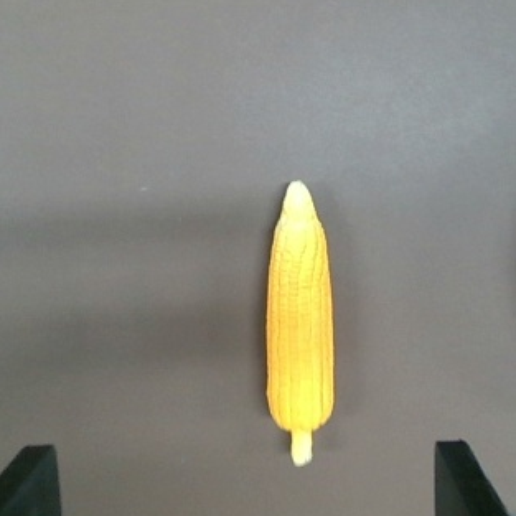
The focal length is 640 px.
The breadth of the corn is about 0.046 m.
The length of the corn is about 0.211 m.
